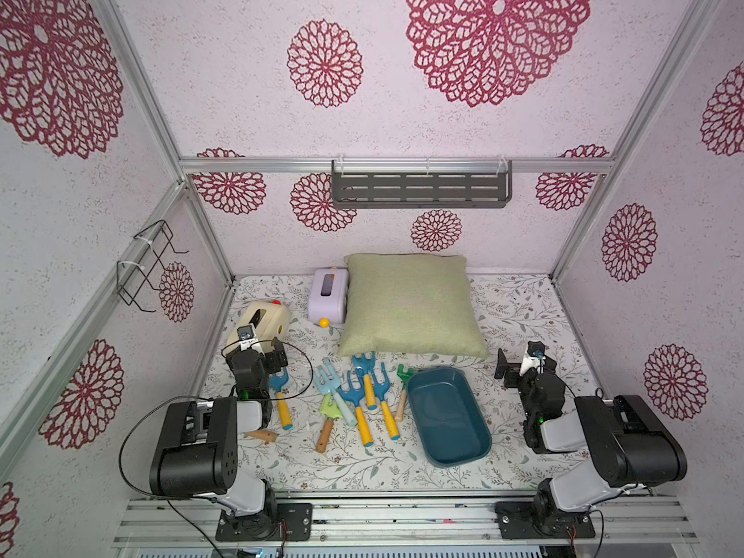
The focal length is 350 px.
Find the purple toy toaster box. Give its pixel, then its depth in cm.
(328, 304), 104.8 cm
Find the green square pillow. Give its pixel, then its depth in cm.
(406, 303), 98.2 cm
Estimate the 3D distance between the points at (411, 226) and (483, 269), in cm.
33.0
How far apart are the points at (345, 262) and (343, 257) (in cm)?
2.1
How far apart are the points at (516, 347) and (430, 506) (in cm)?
52.3
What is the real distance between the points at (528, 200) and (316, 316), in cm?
74.5
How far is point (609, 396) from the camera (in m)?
1.00
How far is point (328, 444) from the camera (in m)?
0.86
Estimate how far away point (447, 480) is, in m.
0.81
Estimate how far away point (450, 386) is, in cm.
96.4
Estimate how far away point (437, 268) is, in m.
1.08
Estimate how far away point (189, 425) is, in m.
0.52
